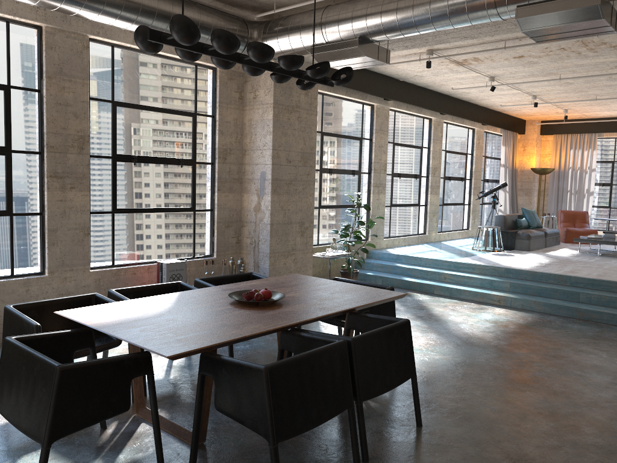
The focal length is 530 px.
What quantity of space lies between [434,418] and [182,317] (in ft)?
6.36

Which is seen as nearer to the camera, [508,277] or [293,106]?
[293,106]

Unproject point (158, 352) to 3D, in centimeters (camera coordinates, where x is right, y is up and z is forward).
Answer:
(-79, -63, 280)

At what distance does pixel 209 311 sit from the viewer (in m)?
3.70

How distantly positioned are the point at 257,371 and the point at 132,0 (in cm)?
417

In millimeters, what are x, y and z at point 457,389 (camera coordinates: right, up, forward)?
(1235, -1310, 4442)

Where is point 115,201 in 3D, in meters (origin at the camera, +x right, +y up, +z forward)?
(-2.22, 0.34, 6.16)

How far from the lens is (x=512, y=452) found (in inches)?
134

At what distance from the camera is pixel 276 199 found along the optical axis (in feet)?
23.8

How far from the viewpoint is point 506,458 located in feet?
10.9

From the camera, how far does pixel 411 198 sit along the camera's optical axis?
1127cm

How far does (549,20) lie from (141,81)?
437 cm

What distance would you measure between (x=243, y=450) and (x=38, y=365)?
4.34 ft

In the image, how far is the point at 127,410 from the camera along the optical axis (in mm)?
2918

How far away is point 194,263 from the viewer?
23.0 feet

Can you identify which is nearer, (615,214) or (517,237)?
(517,237)

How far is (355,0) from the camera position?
18.5 ft

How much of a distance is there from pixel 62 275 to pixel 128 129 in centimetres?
181

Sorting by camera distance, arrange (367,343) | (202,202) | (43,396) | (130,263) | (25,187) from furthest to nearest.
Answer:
(202,202)
(130,263)
(25,187)
(367,343)
(43,396)

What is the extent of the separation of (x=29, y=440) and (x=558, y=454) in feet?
11.0

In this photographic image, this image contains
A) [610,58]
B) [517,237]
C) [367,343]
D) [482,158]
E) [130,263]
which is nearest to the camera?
[367,343]

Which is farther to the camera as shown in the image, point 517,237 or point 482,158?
point 482,158

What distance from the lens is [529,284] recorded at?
25.4 feet
